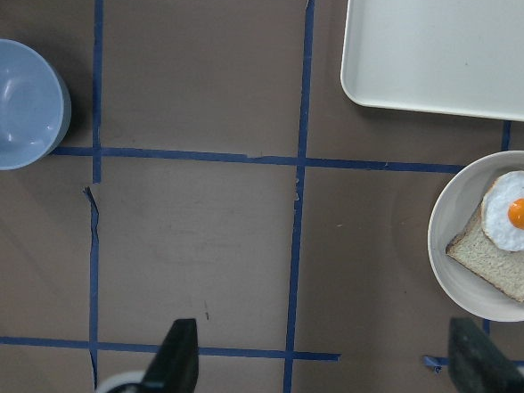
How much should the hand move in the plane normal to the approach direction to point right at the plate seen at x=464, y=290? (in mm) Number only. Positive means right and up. 194, -110
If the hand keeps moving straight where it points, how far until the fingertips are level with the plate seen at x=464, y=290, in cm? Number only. 32.0
